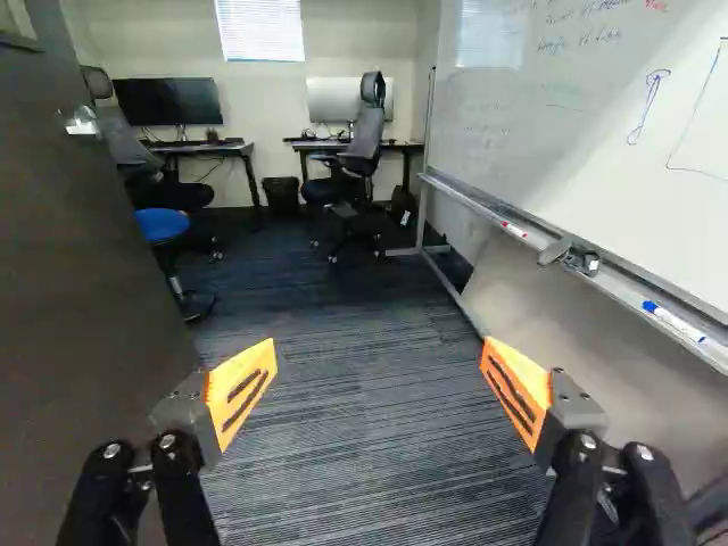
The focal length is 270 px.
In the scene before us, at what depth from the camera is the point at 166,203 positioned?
5.962 ft

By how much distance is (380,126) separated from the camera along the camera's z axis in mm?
1869

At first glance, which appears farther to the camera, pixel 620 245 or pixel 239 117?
pixel 239 117

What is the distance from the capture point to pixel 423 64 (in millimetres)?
2463

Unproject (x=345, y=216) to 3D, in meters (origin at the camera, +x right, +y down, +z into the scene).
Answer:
(-0.219, -0.517, 2.074)

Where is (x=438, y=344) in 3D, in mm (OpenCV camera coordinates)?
(330, 306, 1390)

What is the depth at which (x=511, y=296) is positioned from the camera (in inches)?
50.14

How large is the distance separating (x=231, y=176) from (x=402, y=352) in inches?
106.82

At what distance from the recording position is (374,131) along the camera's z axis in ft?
6.153

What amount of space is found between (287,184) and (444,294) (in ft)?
6.789

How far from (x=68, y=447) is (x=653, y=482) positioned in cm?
75.2

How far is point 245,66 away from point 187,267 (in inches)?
74.64

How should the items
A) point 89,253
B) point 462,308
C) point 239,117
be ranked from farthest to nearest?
point 239,117 > point 462,308 > point 89,253

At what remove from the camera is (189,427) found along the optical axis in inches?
4.30

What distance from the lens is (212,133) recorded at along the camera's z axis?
2.617 metres

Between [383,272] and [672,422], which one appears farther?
[383,272]

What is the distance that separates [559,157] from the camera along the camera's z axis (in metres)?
0.803

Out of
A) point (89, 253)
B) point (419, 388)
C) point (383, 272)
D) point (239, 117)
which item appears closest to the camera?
point (89, 253)

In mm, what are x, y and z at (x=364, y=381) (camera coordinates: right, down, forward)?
(-41, 427, 1193)

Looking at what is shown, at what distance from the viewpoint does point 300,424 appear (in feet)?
3.370

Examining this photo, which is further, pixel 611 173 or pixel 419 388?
pixel 419 388

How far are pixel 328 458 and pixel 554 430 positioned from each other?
1003 mm

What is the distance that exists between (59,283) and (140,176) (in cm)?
192.6
